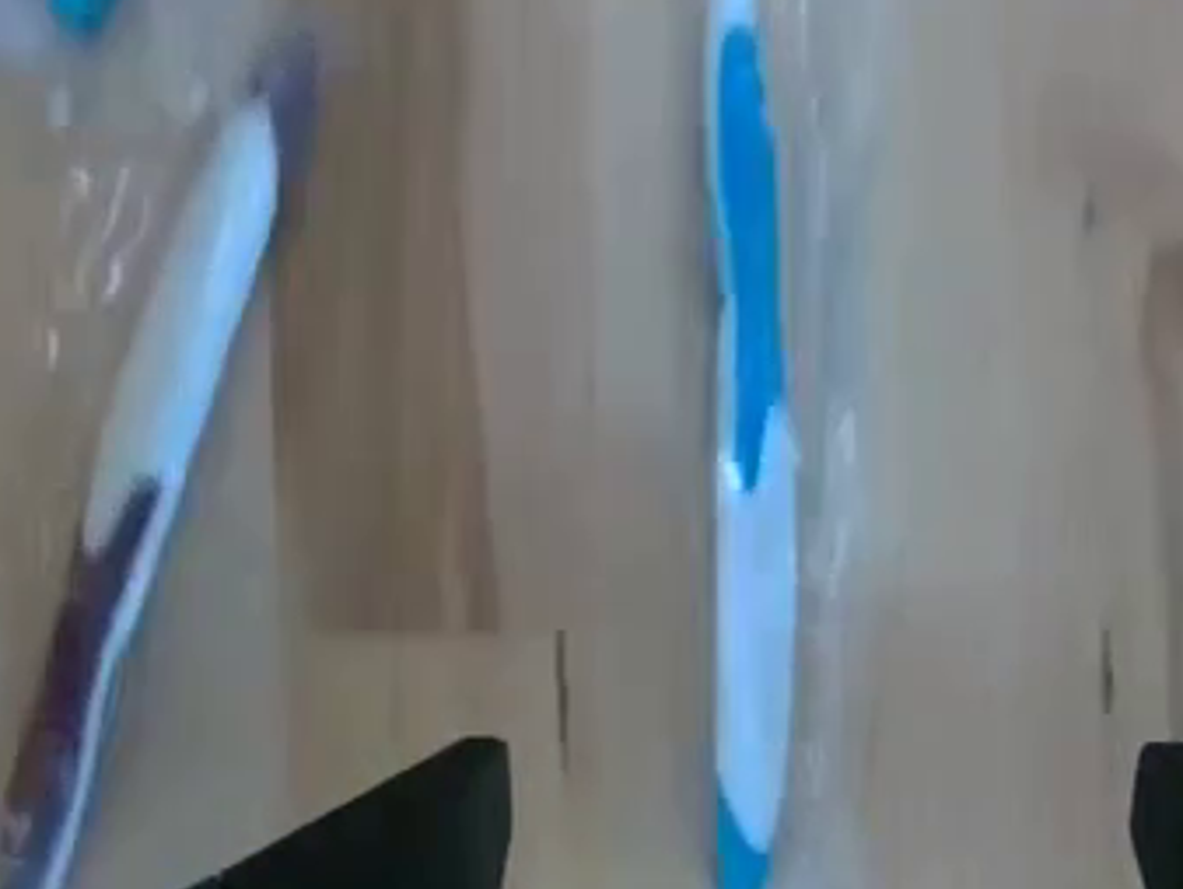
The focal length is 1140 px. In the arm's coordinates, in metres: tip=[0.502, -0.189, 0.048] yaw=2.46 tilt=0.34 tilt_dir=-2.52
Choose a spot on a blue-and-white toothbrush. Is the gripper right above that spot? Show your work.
Blue-and-white toothbrush: at (747, 516)
Going straight down, the gripper lands at: (755, 713)
Offset right in the picture ≈ -0.002 m
Offset up in the picture ≈ 0.028 m
Picture right, in the arm's axes = (cos(yaw), sin(yaw)) = (cos(2.46), sin(2.46)) = (-0.777, 0.630)
Picture up, in the arm's axes = (-sin(yaw), cos(yaw)) = (-0.630, -0.777)
Move = offset right × picture right + offset up × picture up = -0.002 × (-0.777, 0.630) + 0.028 × (-0.630, -0.777) = (-0.016, -0.023) m
New position = tip + move = (0.502, -0.189) + (-0.016, -0.023) = (0.486, -0.212) m
Length of the move = √((-0.016)² + (-0.023)²) = 0.028 m
Lined up (within 0.02 m)? 0.028 ≥ 0.02, so no
